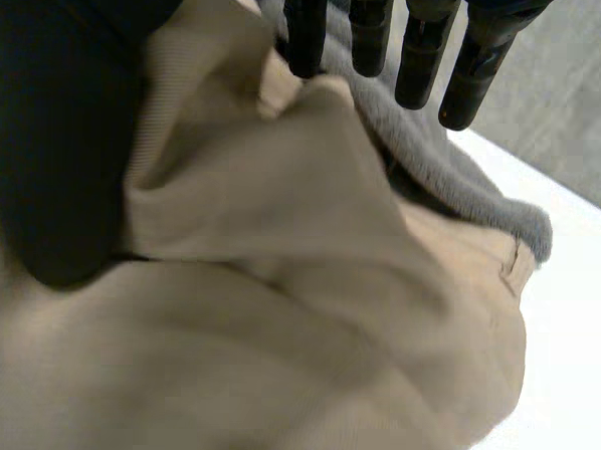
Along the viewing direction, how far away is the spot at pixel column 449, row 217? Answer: about 11.2in
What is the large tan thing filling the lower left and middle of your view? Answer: It is a piece of tan fabric, which looks like a crumpled garment.
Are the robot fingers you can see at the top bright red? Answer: No, the fingers at the top are black.
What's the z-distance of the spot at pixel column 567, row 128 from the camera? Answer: about 21.9in
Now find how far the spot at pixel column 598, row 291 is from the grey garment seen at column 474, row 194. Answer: about 6.0in
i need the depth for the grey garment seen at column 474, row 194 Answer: about 11.1in
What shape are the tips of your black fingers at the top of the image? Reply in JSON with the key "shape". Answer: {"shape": "rounded"}
